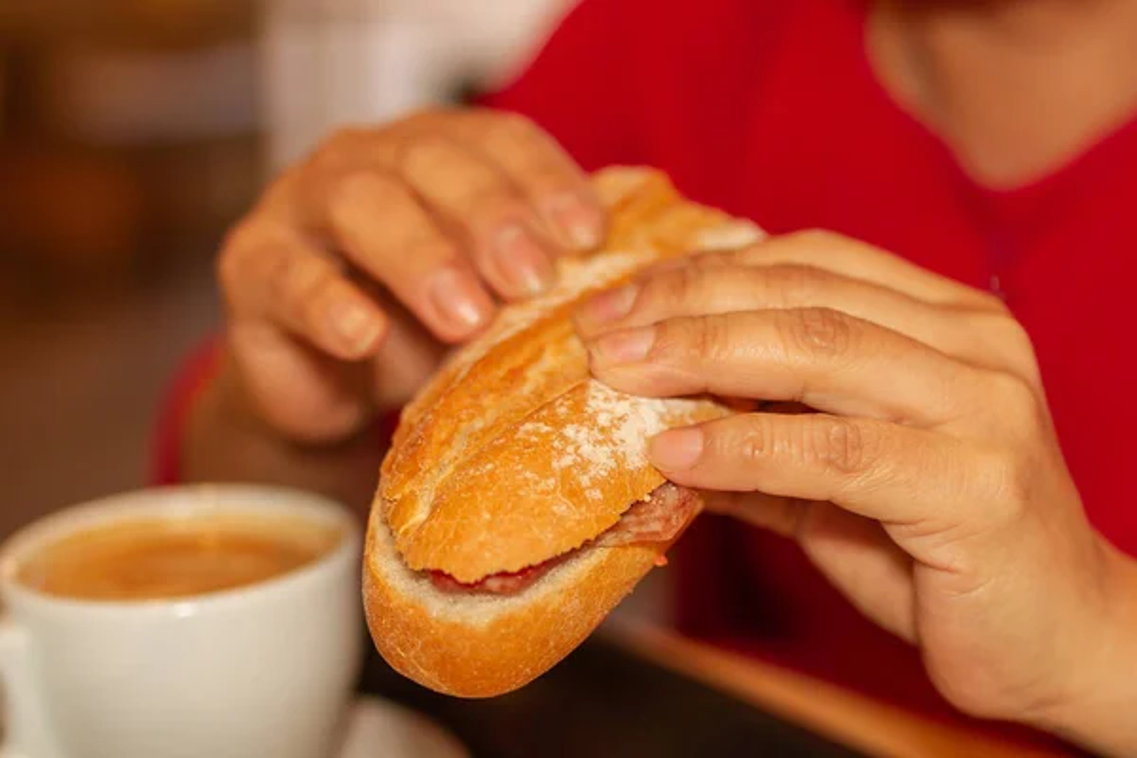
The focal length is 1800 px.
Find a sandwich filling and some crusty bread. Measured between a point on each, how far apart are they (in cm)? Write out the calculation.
Sandwich filling: at (624, 533), depth ≈ 38.2 cm
Crusty bread: at (527, 469), depth ≈ 37.3 cm
Difference across the image ≈ 2.5 cm
Depth difference = 38.2 − 37.3 = 0.9 cm
Total distance = √(difference across the image² + depth difference²) = √(2.5² + 0.9²) = 2.7 cm
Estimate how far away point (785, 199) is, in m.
0.574
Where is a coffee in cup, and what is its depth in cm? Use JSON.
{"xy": [175, 556], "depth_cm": 47.5}
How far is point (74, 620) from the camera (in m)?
0.418
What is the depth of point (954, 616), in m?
0.392
